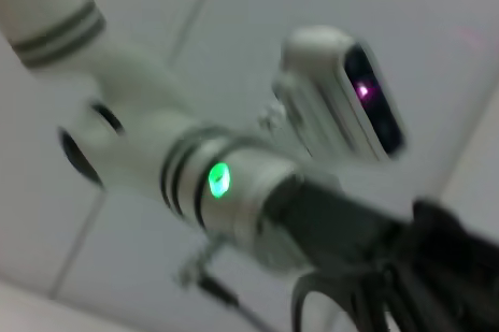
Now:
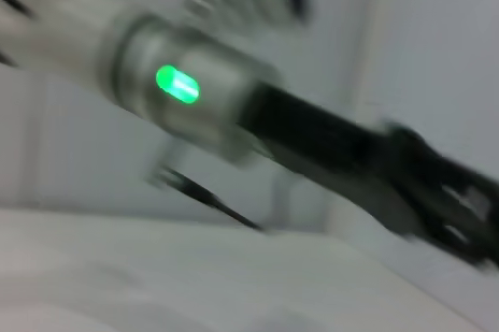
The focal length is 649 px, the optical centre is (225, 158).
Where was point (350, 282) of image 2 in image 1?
out of view
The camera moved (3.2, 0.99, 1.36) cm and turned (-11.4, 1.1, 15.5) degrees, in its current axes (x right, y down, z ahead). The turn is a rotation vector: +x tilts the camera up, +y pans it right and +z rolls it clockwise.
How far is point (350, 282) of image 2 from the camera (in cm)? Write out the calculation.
Same point in image 1: out of view, so can't triangulate
Estimated depth ≈ 73.8 cm
